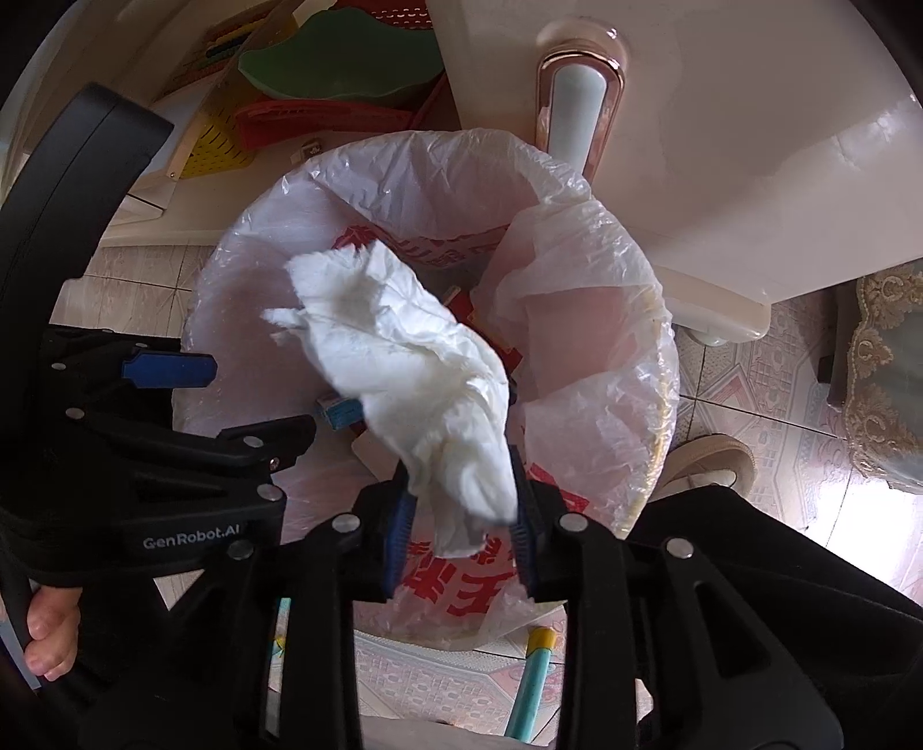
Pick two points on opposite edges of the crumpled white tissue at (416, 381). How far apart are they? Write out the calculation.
Physical span ≈ 4.0 cm
Edges: (366, 419), (478, 336)
Apparent span = √((478 - 366)² + (419 - 336)²) = 139 px
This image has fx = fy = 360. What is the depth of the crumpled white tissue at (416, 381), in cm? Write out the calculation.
Depth = focal length × physical span / apparent span = 360 × 4.0 / 139 = 10.4 cm
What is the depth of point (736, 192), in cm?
11.9
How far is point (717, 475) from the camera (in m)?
0.279
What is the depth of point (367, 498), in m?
0.092
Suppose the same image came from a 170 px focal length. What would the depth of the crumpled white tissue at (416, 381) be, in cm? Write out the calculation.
Depth = focal length × physical span / apparent span = 170 × 4.0 / 139 = 4.9 cm
